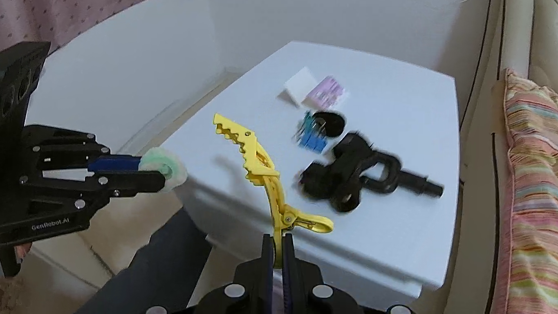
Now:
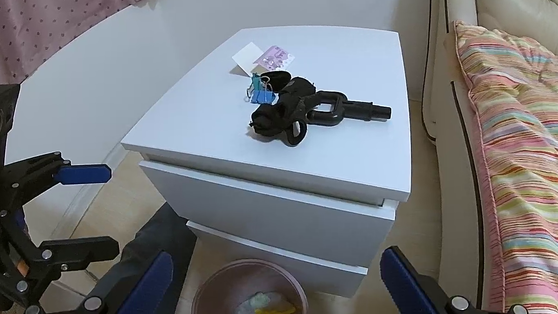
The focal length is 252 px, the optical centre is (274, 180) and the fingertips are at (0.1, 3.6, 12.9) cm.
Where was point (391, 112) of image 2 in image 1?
[442, 191]
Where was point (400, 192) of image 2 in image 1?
[435, 282]
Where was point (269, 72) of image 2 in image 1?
[322, 112]
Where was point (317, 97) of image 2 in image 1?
[373, 159]
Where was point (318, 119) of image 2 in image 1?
[371, 186]
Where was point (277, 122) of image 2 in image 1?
[329, 188]
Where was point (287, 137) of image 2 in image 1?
[336, 201]
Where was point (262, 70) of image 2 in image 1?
[314, 107]
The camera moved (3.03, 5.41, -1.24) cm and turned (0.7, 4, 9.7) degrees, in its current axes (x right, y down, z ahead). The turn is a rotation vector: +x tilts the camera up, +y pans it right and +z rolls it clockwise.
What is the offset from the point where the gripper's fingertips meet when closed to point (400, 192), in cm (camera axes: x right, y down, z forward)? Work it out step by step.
Match in image 1: (435, 282)
Lens distortion: too large to triangulate
Depth by eye: about 18.3 cm
Right of the camera: about 10.1 cm
Down from the camera: about 1.0 cm
Offset = (right, down, depth) - fingertips = (10.1, 1.0, 18.3) - (0.1, 3.6, 12.9) = (10.0, -2.6, 5.4) cm
Would closing now pinch that exact spot? no
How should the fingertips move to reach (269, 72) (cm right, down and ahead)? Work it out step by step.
Match in image 1: (322, 112)
Lens distortion: too large to triangulate
Depth by eye: about 29.9 cm
Right of the camera: about -0.7 cm
Down from the camera: about -13.7 cm
Offset = (right, down, depth) - fingertips = (-0.7, -13.7, 29.9) - (0.1, 3.6, 12.9) = (-0.8, -17.3, 17.0) cm
Would closing now pinch that exact spot? no
